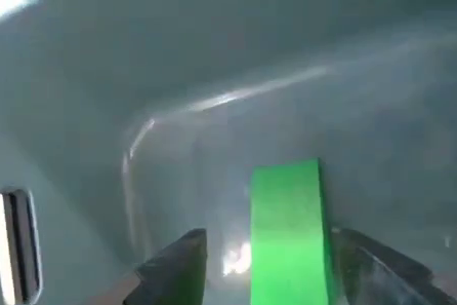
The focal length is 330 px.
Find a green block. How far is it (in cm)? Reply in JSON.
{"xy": [290, 241], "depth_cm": 12.9}
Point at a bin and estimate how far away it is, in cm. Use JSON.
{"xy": [378, 122], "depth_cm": 13.5}
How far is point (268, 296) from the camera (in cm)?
12.8
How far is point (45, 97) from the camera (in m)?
0.129
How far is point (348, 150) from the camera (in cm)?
13.9
